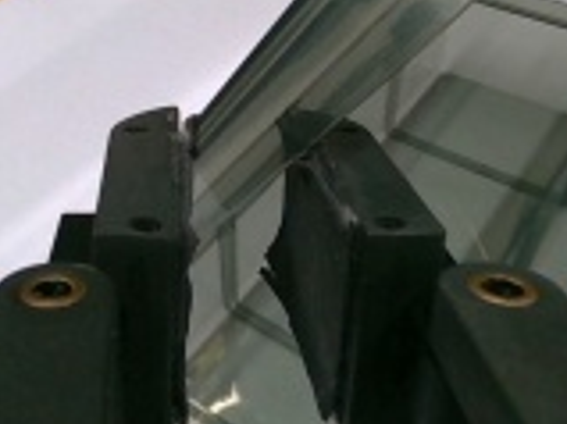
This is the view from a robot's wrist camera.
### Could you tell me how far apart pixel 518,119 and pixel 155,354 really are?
237 millimeters

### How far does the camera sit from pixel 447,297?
78 millimeters

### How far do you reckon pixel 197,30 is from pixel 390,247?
267 millimeters

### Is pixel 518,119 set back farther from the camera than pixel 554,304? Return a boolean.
True

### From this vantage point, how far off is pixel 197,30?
332 millimeters

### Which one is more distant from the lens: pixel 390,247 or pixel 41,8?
Pixel 41,8

